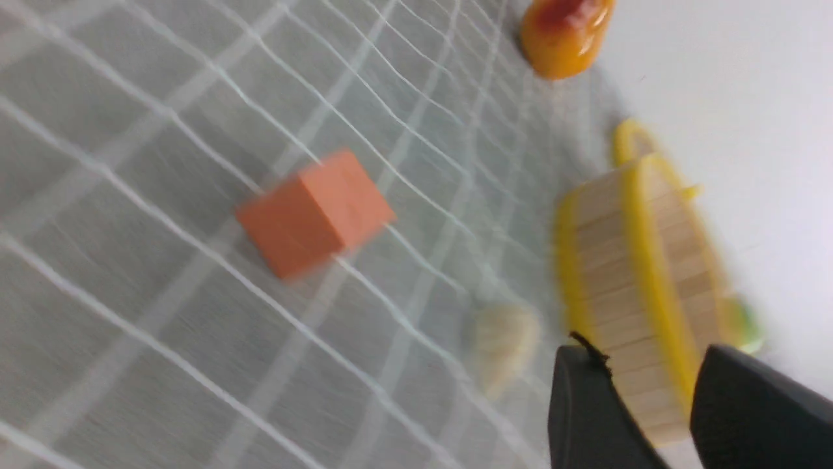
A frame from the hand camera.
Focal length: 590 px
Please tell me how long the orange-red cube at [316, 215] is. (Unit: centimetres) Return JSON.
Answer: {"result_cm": 4.9}
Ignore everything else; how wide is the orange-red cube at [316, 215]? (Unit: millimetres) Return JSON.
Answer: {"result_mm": 31}
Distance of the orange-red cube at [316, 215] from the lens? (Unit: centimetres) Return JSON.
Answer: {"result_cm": 20.0}
